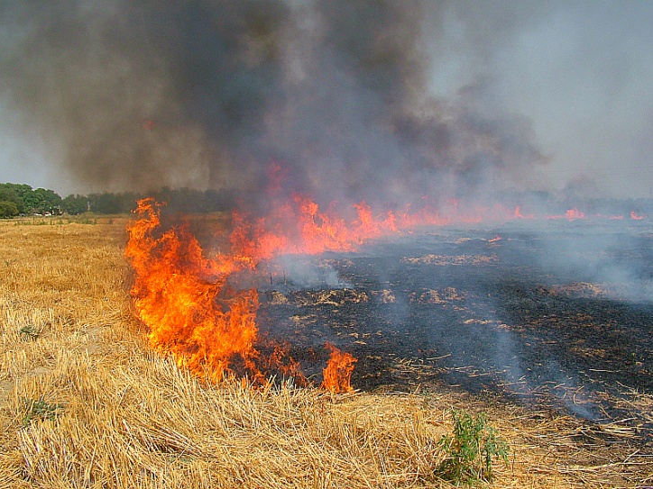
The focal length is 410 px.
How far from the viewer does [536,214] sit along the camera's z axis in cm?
4740

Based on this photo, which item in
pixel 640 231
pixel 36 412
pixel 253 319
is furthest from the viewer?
pixel 640 231

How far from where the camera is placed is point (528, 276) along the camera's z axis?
45.5ft

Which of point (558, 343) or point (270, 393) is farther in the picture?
point (558, 343)

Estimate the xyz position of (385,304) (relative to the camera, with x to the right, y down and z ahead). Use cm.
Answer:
(150, 154, 1034)

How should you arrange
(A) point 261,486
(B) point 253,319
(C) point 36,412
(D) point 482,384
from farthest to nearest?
(B) point 253,319 → (D) point 482,384 → (C) point 36,412 → (A) point 261,486

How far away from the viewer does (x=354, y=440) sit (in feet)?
12.9

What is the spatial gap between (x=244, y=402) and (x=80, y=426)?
1.63 meters

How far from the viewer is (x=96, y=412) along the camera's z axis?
14.6ft

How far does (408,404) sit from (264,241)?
43.3 ft

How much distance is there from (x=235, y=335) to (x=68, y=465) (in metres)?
3.82

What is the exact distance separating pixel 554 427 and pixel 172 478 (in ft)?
13.3

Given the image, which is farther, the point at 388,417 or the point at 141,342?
the point at 141,342

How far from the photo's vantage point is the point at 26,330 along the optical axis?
744 centimetres

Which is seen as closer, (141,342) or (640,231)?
(141,342)

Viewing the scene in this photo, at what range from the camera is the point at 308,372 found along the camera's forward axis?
621 centimetres

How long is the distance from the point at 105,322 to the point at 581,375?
8.62 metres

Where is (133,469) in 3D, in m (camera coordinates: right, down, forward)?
(-1.69, 1.98, 3.56)

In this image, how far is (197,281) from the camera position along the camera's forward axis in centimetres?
1029

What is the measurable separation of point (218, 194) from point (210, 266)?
383cm

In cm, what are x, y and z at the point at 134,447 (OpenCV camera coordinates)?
(-181, 191, 383)

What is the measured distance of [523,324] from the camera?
28.2ft

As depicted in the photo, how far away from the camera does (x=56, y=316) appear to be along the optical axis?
8.45 m
